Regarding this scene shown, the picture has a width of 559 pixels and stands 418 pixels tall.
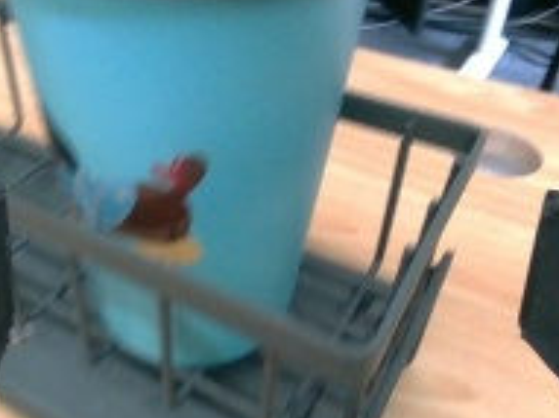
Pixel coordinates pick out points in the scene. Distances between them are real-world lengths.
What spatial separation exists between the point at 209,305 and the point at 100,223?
0.034 meters

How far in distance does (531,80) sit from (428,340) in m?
1.657

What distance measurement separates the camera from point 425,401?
0.758ft

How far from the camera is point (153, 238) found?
14.0 centimetres

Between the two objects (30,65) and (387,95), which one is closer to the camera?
(30,65)

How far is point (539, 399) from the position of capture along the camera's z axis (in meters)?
0.237

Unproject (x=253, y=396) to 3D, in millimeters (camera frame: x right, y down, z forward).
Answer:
(-8, 57, 194)

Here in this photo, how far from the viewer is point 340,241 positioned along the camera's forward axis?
0.293 metres

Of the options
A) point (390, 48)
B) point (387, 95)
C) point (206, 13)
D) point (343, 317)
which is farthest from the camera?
point (390, 48)

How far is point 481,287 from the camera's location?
27.8 centimetres

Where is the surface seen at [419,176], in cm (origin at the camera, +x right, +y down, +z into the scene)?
(7.1, -1.7, 33.9)

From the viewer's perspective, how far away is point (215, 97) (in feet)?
0.381

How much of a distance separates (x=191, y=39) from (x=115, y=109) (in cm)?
2.2

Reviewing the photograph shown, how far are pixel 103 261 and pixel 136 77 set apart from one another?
4.4 centimetres

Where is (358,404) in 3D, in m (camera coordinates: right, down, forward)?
(0.016, 0.040, 0.132)

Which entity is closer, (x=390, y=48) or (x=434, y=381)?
(x=434, y=381)

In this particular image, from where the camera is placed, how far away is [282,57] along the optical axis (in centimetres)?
11.6

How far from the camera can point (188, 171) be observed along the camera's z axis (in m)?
0.127

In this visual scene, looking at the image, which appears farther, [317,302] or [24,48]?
[317,302]

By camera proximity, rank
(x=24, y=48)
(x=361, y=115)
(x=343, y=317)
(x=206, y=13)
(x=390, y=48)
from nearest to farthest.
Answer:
(x=206, y=13) < (x=24, y=48) < (x=361, y=115) < (x=343, y=317) < (x=390, y=48)

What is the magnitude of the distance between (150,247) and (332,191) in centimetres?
18.9

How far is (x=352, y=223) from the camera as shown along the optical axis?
0.996ft
